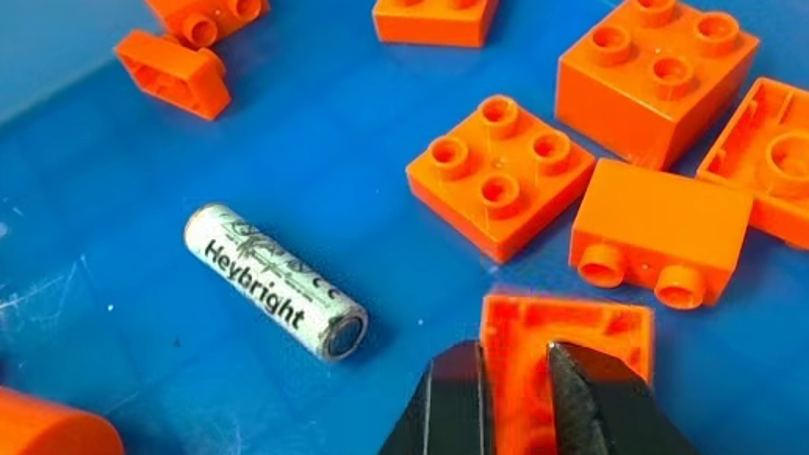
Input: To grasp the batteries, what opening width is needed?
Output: approx. 14 mm
